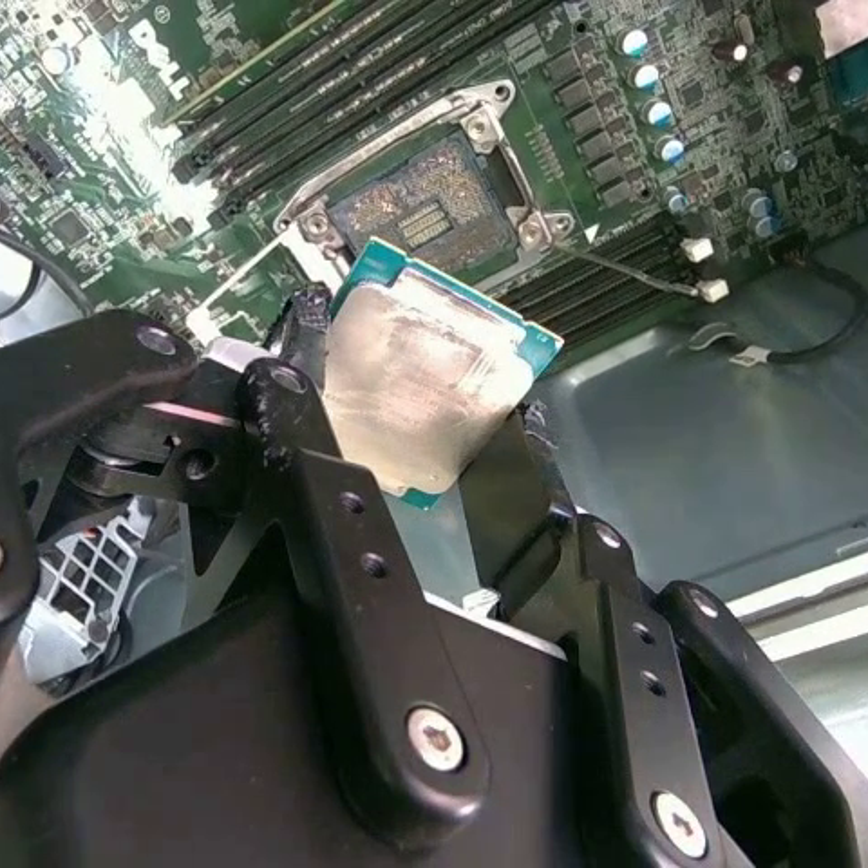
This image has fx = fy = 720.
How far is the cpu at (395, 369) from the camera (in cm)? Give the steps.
Actual span ~ 4.0 cm
Edges: (328, 332), (495, 426)
Apparent span = sqrt((495 - 328)**2 + (426 - 332)**2) = 192 px
Distance = focal length * actual span / apparent span = 720 * 4.0 / 192 = 15.0 cm
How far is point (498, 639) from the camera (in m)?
0.088
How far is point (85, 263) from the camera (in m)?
0.293
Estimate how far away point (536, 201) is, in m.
0.274
